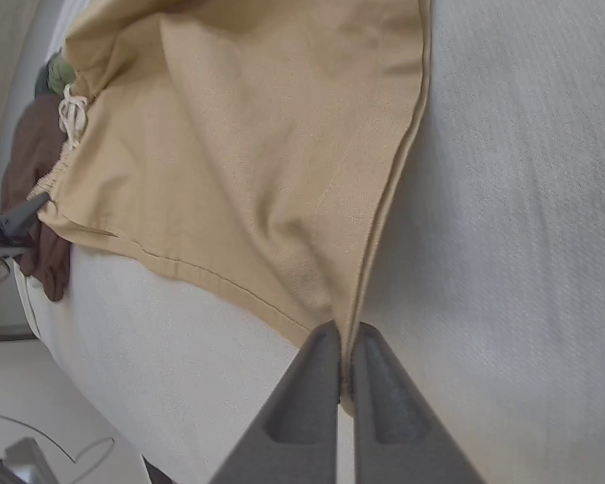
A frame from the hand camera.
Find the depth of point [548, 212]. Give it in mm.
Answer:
About 85 millimeters
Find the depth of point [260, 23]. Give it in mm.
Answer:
About 143 millimeters
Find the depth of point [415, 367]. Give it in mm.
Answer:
About 121 millimeters
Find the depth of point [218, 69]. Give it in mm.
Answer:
About 148 millimeters
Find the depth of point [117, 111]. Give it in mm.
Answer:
About 238 millimeters
